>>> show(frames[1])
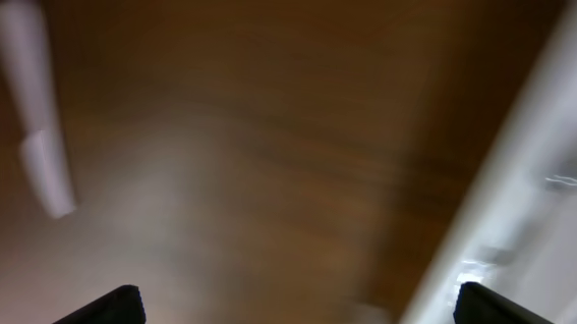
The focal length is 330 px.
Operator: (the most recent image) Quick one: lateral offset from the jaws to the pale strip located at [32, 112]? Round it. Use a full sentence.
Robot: To line the gripper up with the pale strip located at [32, 112], it needs to move 22 cm left.
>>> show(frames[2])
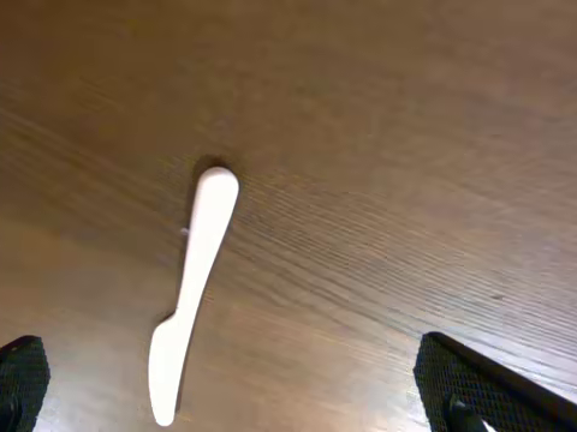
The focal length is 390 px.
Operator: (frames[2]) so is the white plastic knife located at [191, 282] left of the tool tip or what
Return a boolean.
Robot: True
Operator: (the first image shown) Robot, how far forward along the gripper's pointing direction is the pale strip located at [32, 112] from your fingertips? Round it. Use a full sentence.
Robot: The approach depth from the fingertips to the pale strip located at [32, 112] is about 19 cm.
